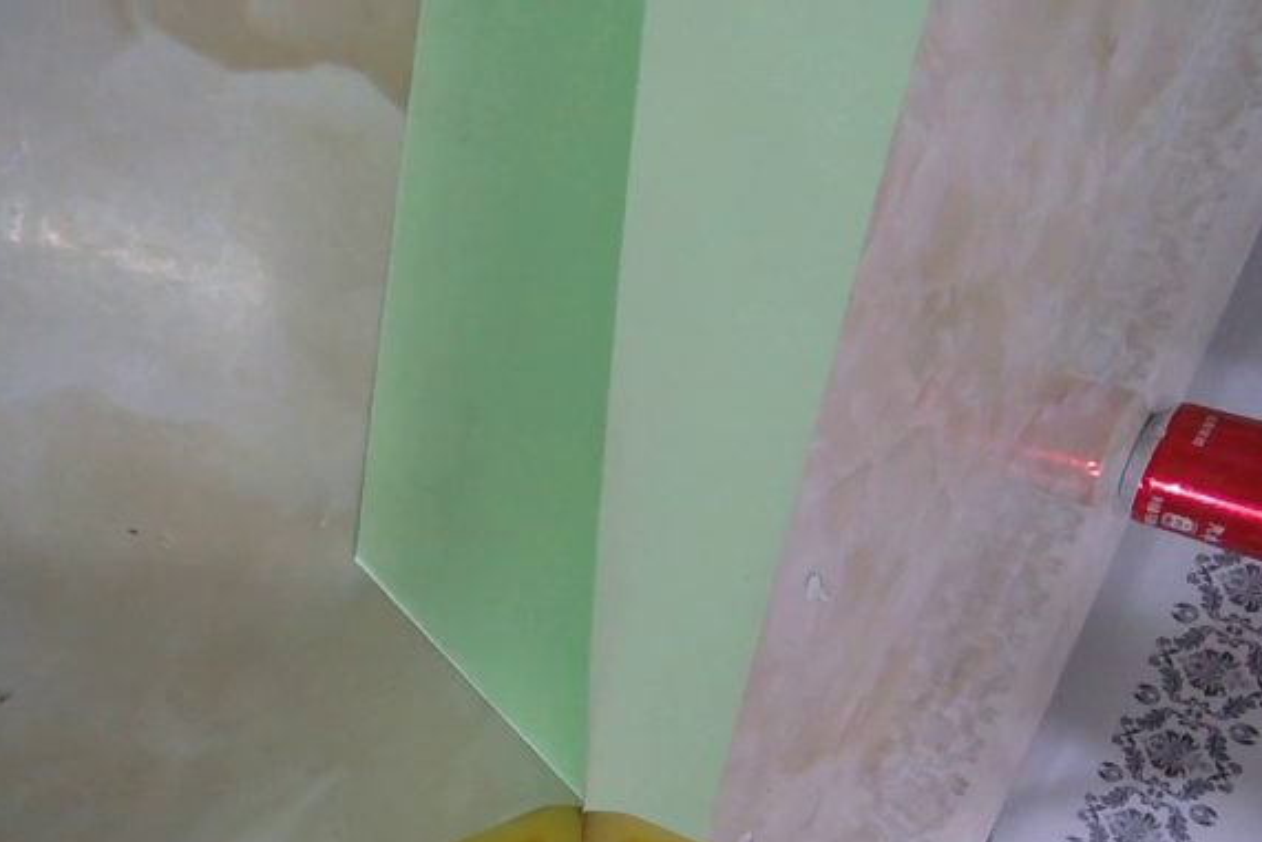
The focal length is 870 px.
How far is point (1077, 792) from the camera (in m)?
0.602
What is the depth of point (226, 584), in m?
0.087
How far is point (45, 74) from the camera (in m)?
0.061
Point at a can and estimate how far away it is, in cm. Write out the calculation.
Pixel: (1214, 474)
Edges: (1204, 543), (1236, 414)
Size in pixels = sqrt((1236 - 1204)^2 + (543 - 414)^2) = 133 px
Real size: about 6.5 cm
Distance = focal length * real size / size in pixels = 870 * 6.5 / 133 = 42.5 cm
